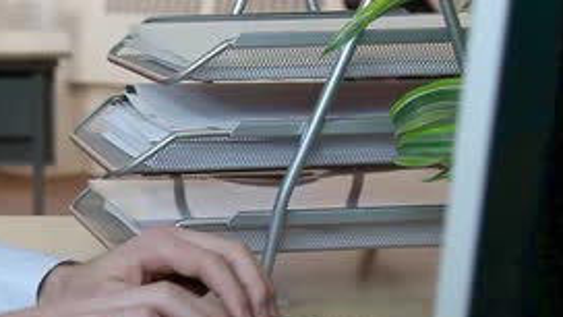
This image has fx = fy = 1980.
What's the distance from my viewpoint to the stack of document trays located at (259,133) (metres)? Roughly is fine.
1.34 metres.

